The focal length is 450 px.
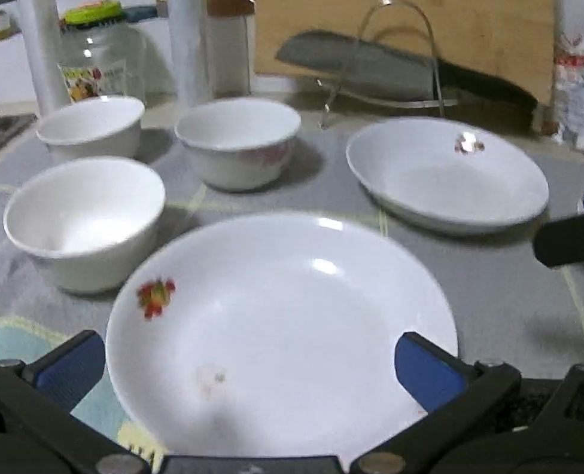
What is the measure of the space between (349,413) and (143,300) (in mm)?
128

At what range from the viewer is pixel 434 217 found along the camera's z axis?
0.306 meters

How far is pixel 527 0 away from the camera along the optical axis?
1.351ft

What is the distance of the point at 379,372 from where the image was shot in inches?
8.90

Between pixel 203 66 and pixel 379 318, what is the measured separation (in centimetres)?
37.9

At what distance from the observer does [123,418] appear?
20.6cm

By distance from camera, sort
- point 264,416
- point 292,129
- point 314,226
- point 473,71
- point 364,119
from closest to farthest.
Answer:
point 264,416 < point 314,226 < point 292,129 < point 473,71 < point 364,119

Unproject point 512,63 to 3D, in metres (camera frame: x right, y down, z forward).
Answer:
(0.255, -0.194, 0.438)

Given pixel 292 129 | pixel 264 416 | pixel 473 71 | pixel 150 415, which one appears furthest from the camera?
pixel 473 71

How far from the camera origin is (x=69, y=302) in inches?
10.48

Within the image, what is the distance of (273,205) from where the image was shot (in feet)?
1.185

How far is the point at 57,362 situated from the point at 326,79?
0.434 m

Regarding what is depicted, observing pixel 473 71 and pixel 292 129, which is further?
pixel 473 71

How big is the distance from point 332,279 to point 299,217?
0.047 metres

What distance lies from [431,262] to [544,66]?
317 mm

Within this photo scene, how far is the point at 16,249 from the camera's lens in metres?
0.303

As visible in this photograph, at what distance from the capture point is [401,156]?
16.27 inches

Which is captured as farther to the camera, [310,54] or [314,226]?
[310,54]

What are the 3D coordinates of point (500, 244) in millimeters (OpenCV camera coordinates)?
(163, 6, 323)

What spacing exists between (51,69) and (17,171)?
0.591 feet

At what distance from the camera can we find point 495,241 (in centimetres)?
32.7

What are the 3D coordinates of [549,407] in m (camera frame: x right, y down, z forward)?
(0.050, 0.033, 0.071)
